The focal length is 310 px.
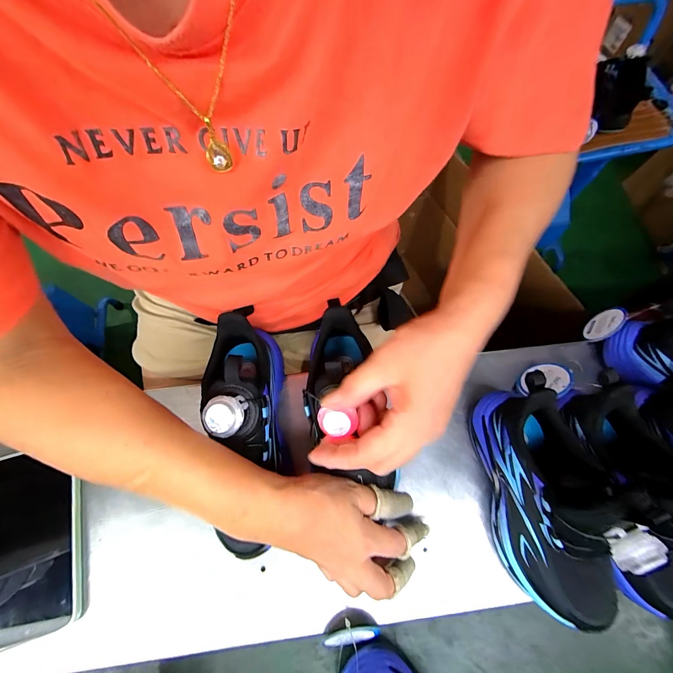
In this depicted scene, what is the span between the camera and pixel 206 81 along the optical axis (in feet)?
0.38

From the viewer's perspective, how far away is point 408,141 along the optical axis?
17.5 cm

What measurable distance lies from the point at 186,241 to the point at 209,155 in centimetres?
5.4

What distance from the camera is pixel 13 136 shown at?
0.11 m

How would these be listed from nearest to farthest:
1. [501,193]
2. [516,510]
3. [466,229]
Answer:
[501,193] < [466,229] < [516,510]

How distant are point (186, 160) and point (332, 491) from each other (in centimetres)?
22.9

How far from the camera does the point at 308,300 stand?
33.5 cm

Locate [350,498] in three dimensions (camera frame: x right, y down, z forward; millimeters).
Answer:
(11, 126, 237)

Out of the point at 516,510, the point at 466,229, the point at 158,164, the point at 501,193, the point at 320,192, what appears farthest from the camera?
the point at 516,510

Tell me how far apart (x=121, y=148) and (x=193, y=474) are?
18.4 cm

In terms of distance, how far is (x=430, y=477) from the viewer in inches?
12.49

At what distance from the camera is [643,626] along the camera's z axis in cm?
28.9

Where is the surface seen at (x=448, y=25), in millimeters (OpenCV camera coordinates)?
(47, -131, 129)

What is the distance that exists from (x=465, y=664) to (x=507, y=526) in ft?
0.44

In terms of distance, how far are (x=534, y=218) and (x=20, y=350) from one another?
33.8 cm

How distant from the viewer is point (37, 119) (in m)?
0.12

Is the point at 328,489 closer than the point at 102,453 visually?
No

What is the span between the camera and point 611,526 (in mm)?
206

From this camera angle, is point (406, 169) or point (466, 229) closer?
point (406, 169)

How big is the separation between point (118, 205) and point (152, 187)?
0.02 m

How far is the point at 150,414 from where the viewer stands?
8.12 inches

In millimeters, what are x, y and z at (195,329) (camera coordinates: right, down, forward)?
(-183, -9, 398)

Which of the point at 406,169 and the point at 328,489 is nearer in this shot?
the point at 406,169
